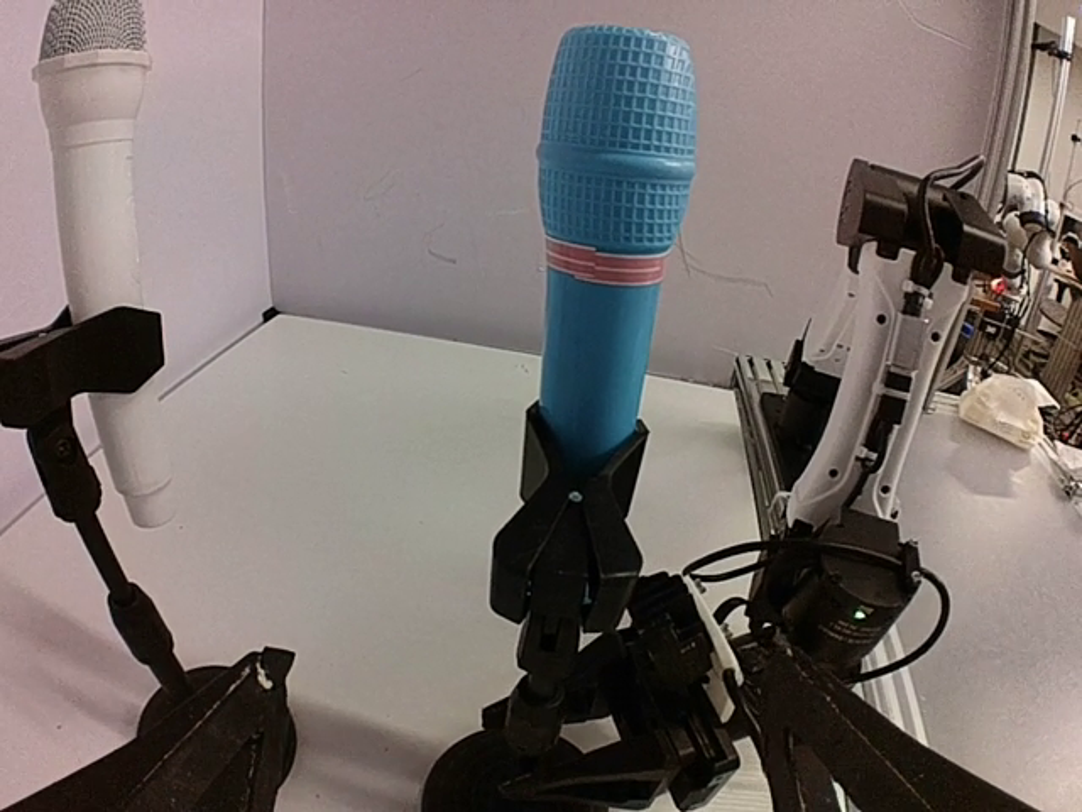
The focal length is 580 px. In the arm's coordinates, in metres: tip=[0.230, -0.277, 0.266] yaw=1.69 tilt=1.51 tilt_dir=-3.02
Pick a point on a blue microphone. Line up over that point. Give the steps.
Blue microphone: pixel (617, 127)
Where the gripper would land: below the picture
Error right in the picture ≈ 0.019 m
Error up in the picture ≈ 0.097 m
Picture right, in the arm's axes = (cos(yaw), sin(yaw)) = (cos(1.69), sin(1.69)) = (-0.119, 0.993)
Picture up, in the arm's axes = (-sin(yaw), cos(yaw)) = (-0.993, -0.119)
Move = error right × picture right + error up × picture up = 0.019 × (-0.119, 0.993) + 0.097 × (-0.993, -0.119) = (-0.099, 0.007) m
New position = tip + move = (0.230, -0.277) + (-0.099, 0.007) = (0.131, -0.270) m
Distance to move = √((-0.099)² + 0.007²) = 0.099 m
Lined up before the move (within 0.02 m)? 0.099 ≥ 0.02, so no
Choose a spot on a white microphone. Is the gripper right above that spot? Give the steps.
White microphone: pixel (92, 68)
Where the gripper would land: below the picture
Error right in the picture ≈ -0.161 m
Error up in the picture ≈ 0.121 m
Picture right, in the arm's axes = (cos(yaw), sin(yaw)) = (cos(1.69), sin(1.69)) = (-0.119, 0.993)
Picture up, in the arm's axes = (-sin(yaw), cos(yaw)) = (-0.993, -0.119)
Move = error right × picture right + error up × picture up = -0.161 × (-0.119, 0.993) + 0.121 × (-0.993, -0.119) = (-0.101, -0.174) m
New position = tip + move = (0.230, -0.277) + (-0.101, -0.174) = (0.129, -0.451) m
Distance to move = √((-0.101)² + (-0.174)²) = 0.201 m
Lined up (within 0.02 m)? 0.201 ≥ 0.02, so no
